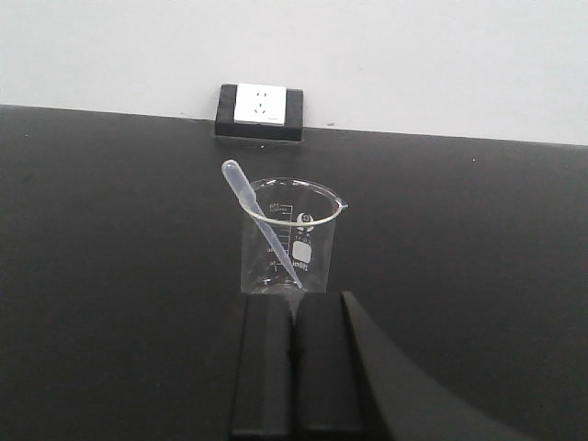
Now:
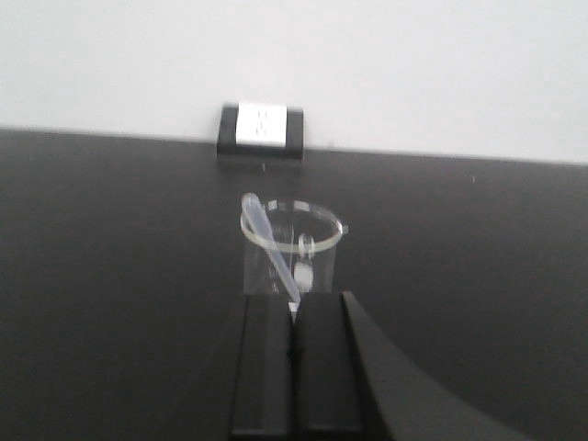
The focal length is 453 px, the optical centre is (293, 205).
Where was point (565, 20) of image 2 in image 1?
[570, 0]
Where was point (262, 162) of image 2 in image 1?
[261, 141]
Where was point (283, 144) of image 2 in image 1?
[282, 123]
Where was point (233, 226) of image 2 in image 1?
[232, 205]
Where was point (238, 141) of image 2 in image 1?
[236, 119]
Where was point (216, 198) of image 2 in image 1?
[214, 177]
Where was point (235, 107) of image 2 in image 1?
[234, 86]
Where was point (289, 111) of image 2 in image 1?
[289, 91]
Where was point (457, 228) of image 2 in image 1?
[456, 209]
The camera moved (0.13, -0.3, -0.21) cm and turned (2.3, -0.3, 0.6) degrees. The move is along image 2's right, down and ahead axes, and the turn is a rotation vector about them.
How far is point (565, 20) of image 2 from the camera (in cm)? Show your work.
Match in image 1: (570, 0)
Lens distortion: small
With the camera's turn undone = (570, 0) rotated by (-2.3, 0.3, -0.6) degrees = (566, 18)
Parallax in y = 18 - 20 = -2 px, too small to triangulate
Estimated depth ≈ 76.6 cm
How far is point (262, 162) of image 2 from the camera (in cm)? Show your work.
Match in image 1: (261, 141)
Lens distortion: small
With the camera's turn undone = (261, 141) rotated by (-2.3, 0.3, -0.6) degrees = (263, 160)
Parallax in y = 160 - 162 = -2 px, too small to triangulate
Estimated depth ≈ 75.3 cm
